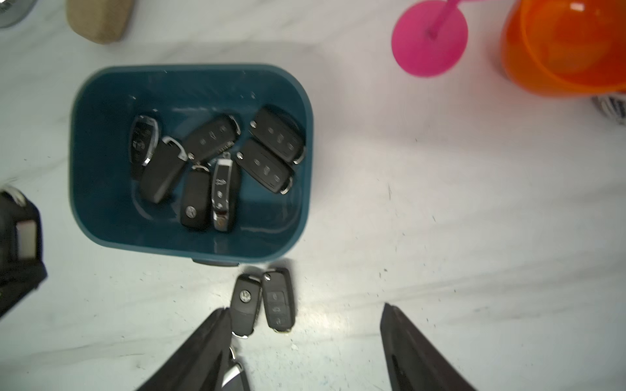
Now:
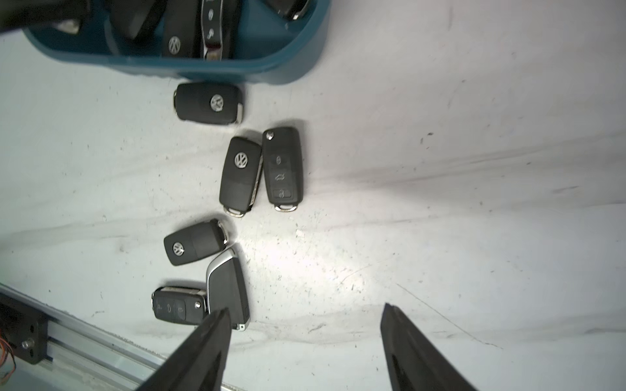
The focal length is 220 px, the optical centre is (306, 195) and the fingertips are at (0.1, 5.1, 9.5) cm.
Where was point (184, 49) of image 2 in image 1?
[198, 214]
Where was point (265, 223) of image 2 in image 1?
[265, 339]
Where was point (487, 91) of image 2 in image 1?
[420, 241]
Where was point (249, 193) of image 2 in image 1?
[252, 321]
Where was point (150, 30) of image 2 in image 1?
[169, 194]
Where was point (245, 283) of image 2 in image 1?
[251, 390]
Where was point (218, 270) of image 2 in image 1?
[228, 384]
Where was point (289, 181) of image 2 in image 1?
[284, 312]
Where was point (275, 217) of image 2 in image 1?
[274, 334]
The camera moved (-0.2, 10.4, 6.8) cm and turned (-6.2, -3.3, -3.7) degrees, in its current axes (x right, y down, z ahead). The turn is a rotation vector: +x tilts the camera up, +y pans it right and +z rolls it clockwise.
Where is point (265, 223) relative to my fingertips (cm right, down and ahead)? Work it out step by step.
Match in image 1: (265, 339)
Lens distortion: small, but non-square pixels can throw off triangulation
Estimated depth: about 21.5 cm
Right of the camera: about -4.1 cm
Down from the camera: about 2.6 cm
From the fingertips = (right, down, depth) - fingertips = (-4.1, 2.6, 21.5) - (0.1, 5.1, 9.5) = (-4.2, -2.5, 12.0) cm
Would closing now pinch that exact spot? no
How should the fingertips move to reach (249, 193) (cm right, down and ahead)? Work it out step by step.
Match in image 1: (252, 321)
Lens distortion: small, but non-square pixels can throw off triangulation
Estimated depth: about 19.8 cm
Right of the camera = (x - centre x) * depth / focal length = (249 - 306) * 19.8 / 220 = -5.1 cm
Down from the camera = (y - centre y) * depth / focal length = (193 - 195) * 19.8 / 220 = -0.2 cm
From the fingertips = (right, down, depth) - fingertips = (-5.1, -0.2, 19.8) - (0.1, 5.1, 9.5) = (-5.2, -5.3, 10.3) cm
Would closing now pinch that exact spot? no
